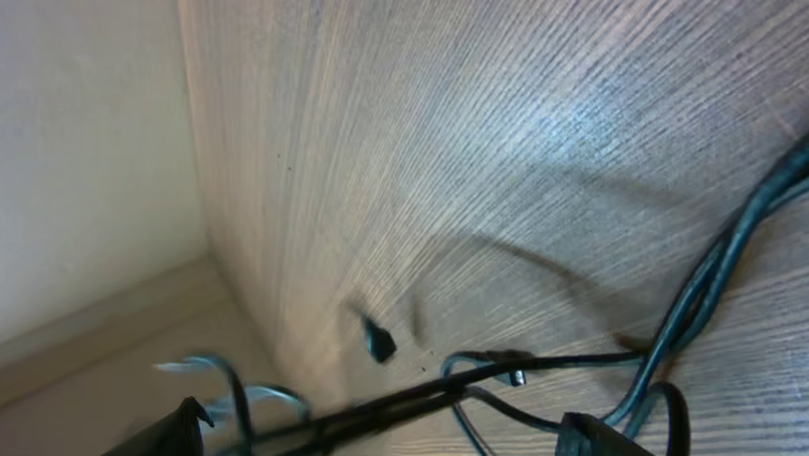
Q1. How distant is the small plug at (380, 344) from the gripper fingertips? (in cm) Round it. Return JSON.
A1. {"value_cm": 35}

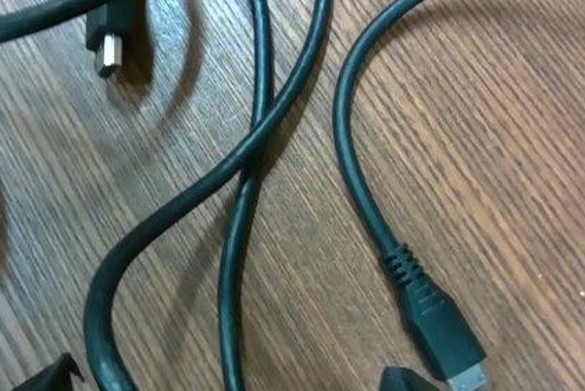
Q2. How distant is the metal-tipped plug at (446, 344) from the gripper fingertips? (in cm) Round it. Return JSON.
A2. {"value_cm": 7}

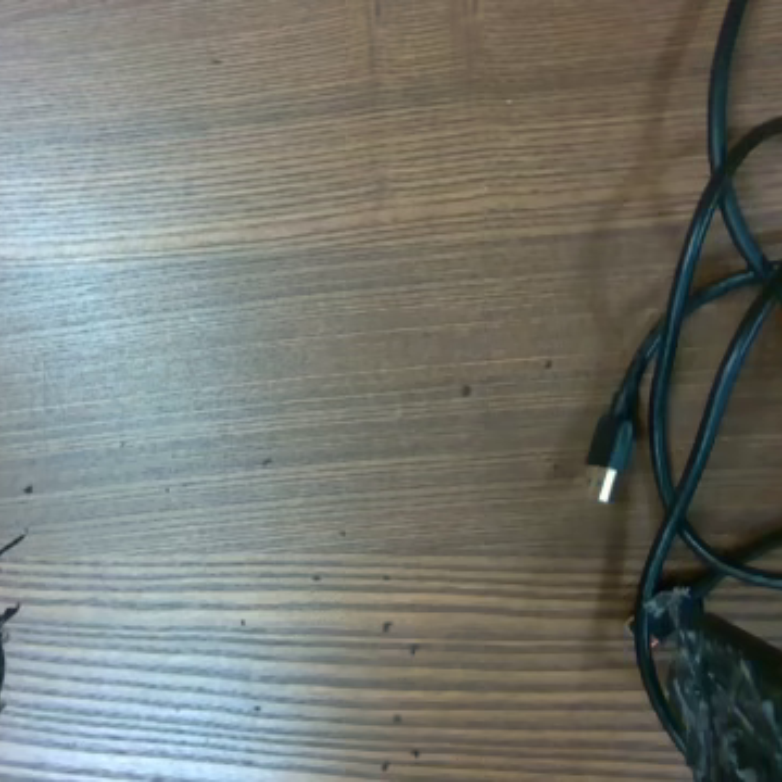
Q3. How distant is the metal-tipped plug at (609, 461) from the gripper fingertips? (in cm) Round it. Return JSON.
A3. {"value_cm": 19}

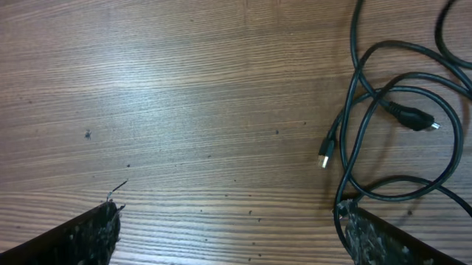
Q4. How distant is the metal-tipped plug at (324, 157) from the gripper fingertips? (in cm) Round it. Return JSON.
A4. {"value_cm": 19}

